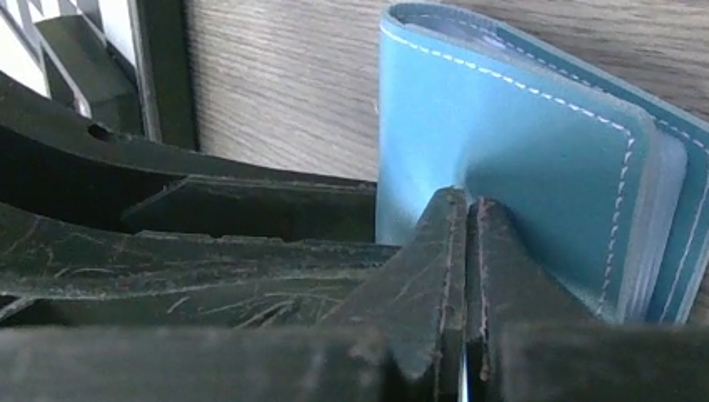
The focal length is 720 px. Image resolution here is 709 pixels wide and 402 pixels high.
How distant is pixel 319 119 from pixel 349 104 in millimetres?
22

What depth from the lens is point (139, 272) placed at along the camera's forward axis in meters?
0.149

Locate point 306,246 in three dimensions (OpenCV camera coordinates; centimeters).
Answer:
(-1.0, 0.9, 16.3)

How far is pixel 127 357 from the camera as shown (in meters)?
0.037

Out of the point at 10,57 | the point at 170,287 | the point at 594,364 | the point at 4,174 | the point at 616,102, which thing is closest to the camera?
the point at 594,364

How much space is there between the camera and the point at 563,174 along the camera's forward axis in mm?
124

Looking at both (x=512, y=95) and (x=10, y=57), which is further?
(x=10, y=57)

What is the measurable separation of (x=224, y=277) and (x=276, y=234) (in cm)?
3.2

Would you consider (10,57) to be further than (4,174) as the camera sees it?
Yes

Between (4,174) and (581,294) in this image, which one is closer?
(581,294)

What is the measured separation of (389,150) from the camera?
166 mm

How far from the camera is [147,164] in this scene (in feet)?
0.582

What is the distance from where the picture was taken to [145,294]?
0.484 ft

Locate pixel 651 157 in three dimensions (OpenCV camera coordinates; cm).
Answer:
(4.9, -0.7, 11.2)

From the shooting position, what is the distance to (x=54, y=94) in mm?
372

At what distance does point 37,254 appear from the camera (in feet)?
0.473

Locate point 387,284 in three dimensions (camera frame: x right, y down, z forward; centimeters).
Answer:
(0.5, 1.1, 9.8)

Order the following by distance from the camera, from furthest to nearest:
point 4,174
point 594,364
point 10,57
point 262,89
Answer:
1. point 10,57
2. point 262,89
3. point 4,174
4. point 594,364

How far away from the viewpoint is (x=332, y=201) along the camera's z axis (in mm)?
183

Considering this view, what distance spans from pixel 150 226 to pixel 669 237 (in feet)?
0.383

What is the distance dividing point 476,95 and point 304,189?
0.060 metres

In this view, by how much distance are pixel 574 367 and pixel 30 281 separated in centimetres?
12.6
